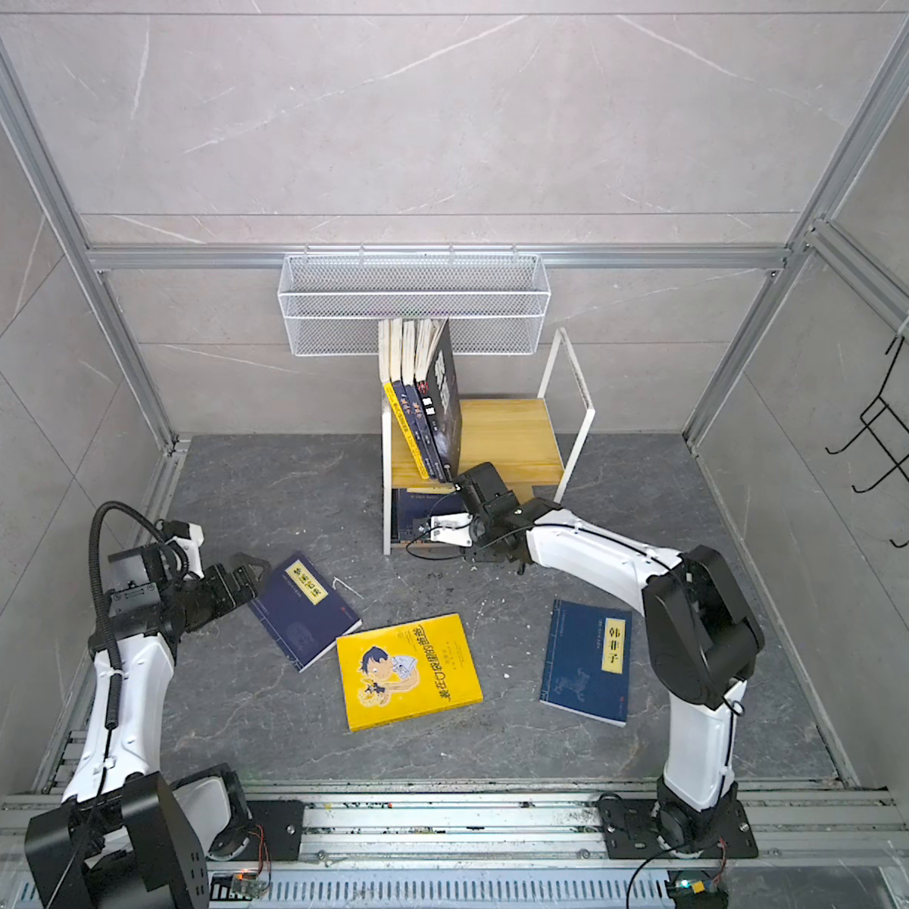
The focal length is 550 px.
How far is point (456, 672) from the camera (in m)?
0.880
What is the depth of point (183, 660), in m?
0.908
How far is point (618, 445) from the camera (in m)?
1.235
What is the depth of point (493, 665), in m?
0.903
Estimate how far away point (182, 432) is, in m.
1.266
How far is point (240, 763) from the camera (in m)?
0.809
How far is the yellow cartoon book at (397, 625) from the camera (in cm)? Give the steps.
True span ≈ 20.8 cm
Edge pixels: (336, 637), (458, 613)
Apparent span = √((458 - 336)² + (637 - 613)²) = 124 px
Distance = focal length · true span / apparent span = 550 · 20.8 / 124 = 92.3 cm
